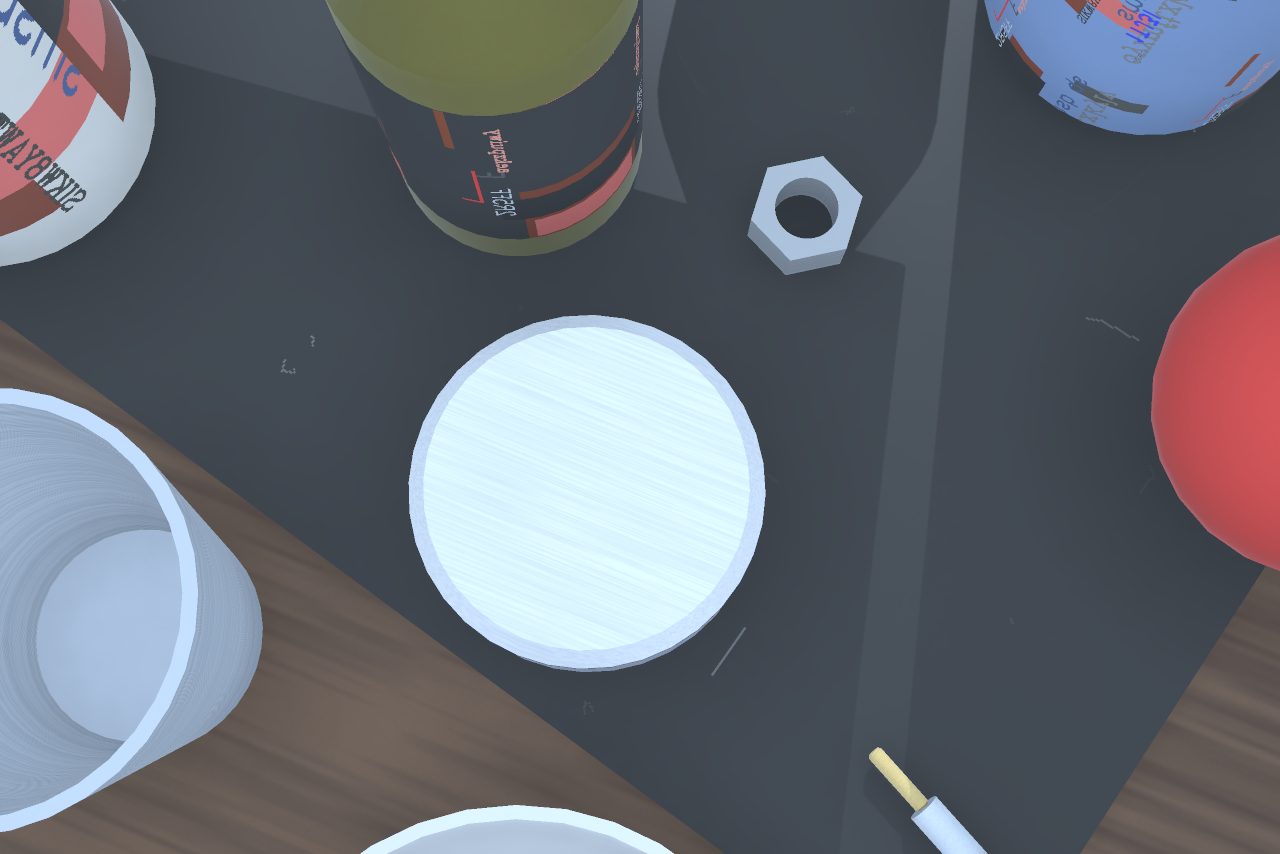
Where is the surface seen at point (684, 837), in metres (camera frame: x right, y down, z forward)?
(0.011, 0.102, 0.386)

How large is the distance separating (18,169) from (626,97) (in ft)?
0.47

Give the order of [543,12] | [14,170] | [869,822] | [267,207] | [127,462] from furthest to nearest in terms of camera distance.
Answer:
1. [267,207]
2. [869,822]
3. [14,170]
4. [127,462]
5. [543,12]

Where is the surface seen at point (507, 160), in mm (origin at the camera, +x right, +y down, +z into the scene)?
(-29, -59, 341)

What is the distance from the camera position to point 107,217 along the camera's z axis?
1.356 feet

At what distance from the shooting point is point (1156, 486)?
40.0 centimetres

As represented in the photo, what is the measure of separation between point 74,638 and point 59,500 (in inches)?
1.84

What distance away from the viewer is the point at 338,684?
1.289 ft

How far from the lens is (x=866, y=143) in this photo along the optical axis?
1.368 ft

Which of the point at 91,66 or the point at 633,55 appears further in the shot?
the point at 91,66

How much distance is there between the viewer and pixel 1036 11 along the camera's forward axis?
38.6cm

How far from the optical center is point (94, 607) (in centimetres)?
39.2

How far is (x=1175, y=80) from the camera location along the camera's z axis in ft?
1.24

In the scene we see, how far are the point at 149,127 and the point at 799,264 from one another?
175 mm

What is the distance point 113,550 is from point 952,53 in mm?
258

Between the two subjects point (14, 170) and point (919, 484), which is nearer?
point (14, 170)

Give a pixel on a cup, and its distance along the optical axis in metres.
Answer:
(105, 611), 0.392 metres

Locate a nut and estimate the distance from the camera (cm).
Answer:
[818, 187], 40.6 cm

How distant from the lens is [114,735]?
0.39m
